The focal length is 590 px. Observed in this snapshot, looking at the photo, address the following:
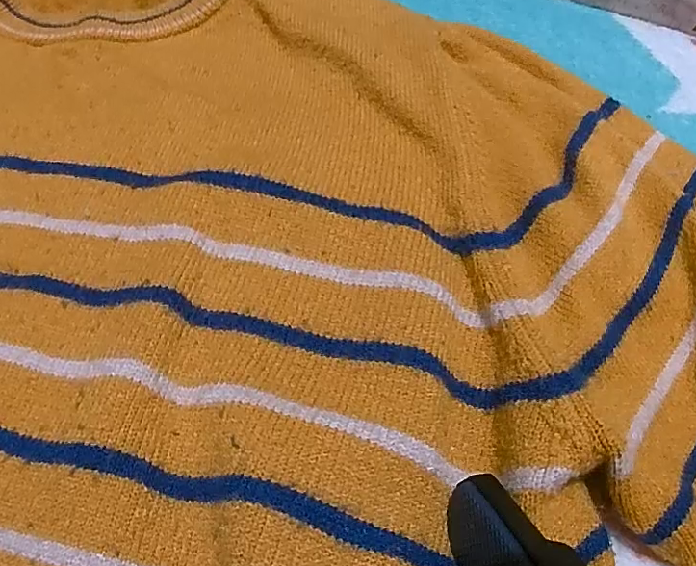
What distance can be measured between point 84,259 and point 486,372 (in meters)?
0.103

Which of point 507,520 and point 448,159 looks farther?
point 448,159

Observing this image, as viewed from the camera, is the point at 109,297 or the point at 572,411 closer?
the point at 572,411

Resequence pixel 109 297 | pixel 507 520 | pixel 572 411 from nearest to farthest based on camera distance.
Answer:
1. pixel 507 520
2. pixel 572 411
3. pixel 109 297

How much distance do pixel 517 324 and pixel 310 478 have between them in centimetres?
5.9

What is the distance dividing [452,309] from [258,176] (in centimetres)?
6.5

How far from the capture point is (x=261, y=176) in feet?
0.530

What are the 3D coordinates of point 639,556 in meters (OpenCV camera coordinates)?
(0.069, 0.058, 0.111)

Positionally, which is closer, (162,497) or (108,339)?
(162,497)

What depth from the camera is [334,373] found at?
126mm

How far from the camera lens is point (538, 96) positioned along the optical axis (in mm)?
194

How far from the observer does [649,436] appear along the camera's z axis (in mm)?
119

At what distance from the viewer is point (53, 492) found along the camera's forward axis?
0.102 m

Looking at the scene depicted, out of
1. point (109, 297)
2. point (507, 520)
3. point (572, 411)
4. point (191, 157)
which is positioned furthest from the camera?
point (191, 157)

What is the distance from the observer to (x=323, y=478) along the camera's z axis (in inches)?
4.33

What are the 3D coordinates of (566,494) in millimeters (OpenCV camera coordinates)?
(46, 41, 110)

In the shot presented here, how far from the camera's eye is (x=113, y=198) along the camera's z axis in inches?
6.08

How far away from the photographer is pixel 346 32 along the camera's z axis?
205 millimetres

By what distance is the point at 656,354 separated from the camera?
5.33 inches

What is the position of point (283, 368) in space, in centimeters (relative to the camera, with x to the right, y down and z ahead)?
(-1.4, 1.8, 12.6)

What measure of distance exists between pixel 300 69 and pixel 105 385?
0.448 feet

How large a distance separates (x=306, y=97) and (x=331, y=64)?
0.061 ft

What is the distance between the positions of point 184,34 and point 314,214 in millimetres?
117
